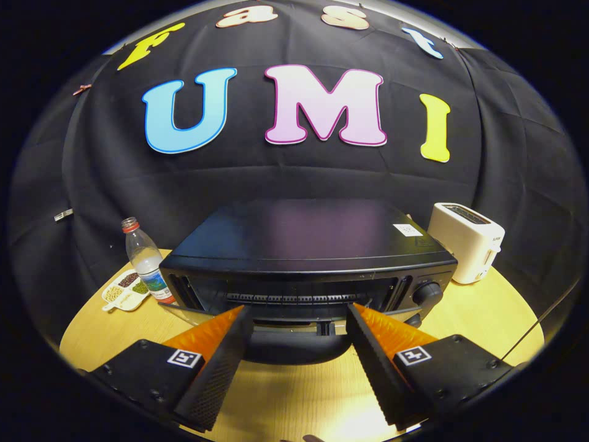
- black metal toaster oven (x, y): x=308, y=257
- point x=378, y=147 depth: 53 cm
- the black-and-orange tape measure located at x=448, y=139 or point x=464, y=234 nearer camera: Not in the image
